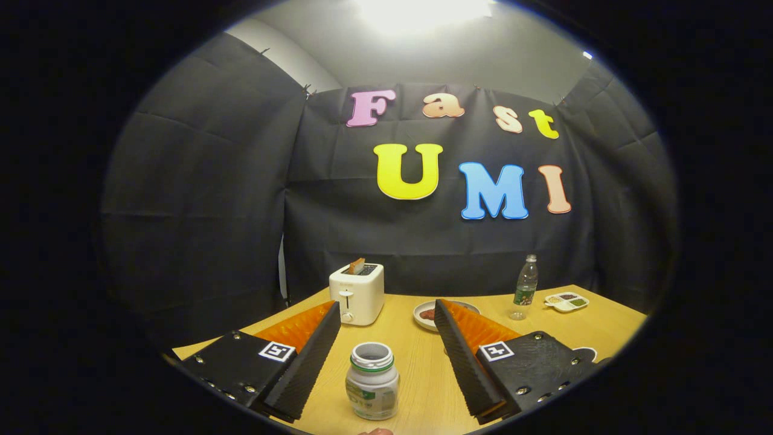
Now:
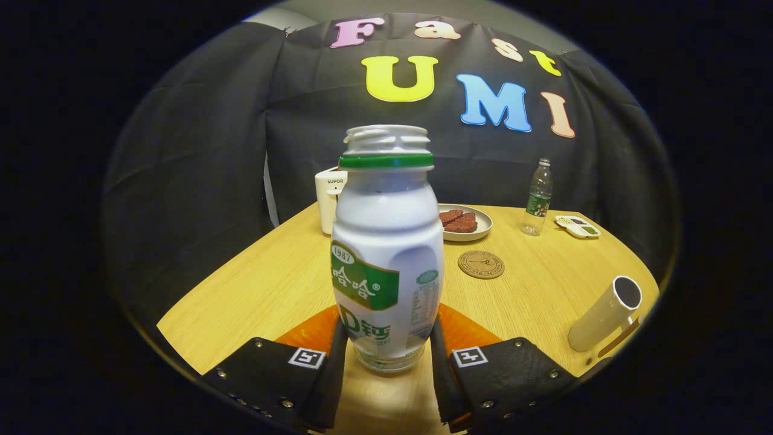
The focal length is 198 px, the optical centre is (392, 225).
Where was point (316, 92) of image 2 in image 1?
[332, 182]
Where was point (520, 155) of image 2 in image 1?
[516, 243]
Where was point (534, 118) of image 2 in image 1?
[530, 201]
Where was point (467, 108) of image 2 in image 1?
[467, 202]
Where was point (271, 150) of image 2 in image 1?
[288, 231]
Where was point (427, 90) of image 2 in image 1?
[431, 186]
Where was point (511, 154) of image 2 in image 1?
[508, 243]
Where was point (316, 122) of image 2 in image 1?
[330, 212]
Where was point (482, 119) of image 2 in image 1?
[481, 213]
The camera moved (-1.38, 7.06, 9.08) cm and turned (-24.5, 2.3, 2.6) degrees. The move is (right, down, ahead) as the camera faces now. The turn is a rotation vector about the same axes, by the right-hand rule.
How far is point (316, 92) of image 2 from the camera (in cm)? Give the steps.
Match in image 1: (332, 182)
Lens distortion: too large to triangulate
Depth ≈ 56.3 cm
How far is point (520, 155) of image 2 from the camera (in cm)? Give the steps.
Match in image 1: (516, 243)
Lens distortion: too large to triangulate
Depth ≈ 63.6 cm
